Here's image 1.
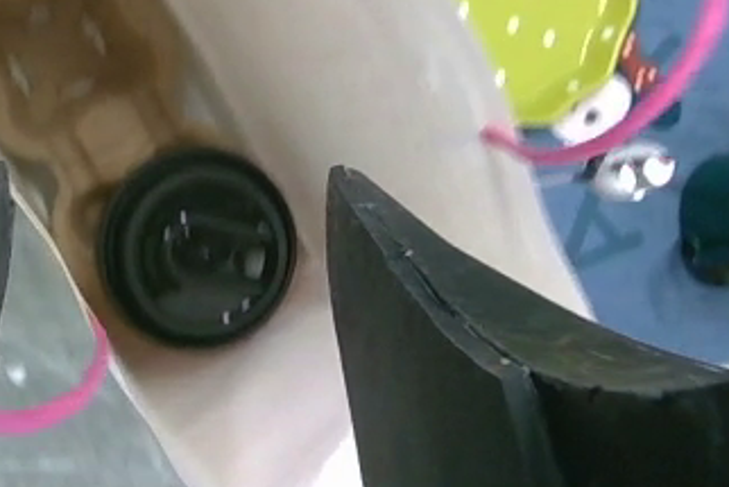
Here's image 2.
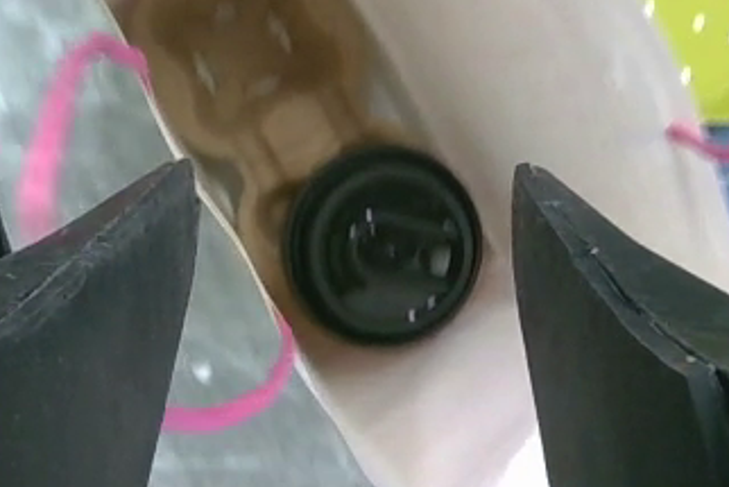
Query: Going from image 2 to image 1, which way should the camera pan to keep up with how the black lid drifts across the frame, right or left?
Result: left
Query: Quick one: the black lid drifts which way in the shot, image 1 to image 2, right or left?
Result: right
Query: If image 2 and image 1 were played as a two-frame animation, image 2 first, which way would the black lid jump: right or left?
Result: left
